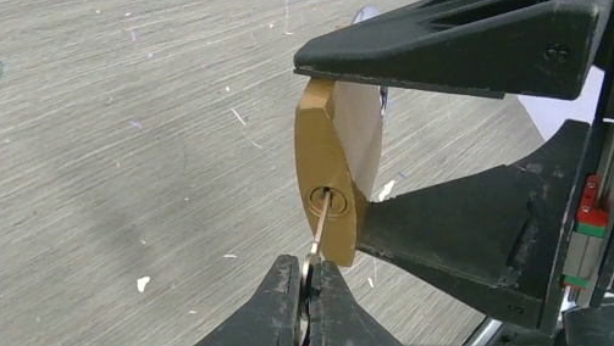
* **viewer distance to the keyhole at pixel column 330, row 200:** 7 in
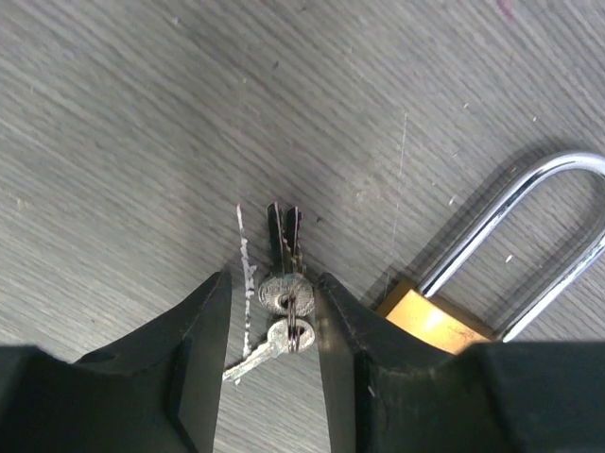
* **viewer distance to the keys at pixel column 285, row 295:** 6 in
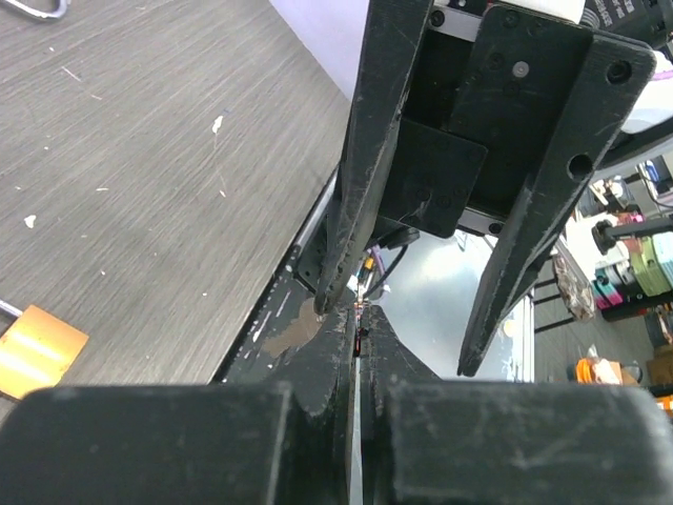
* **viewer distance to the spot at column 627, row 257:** 155 in
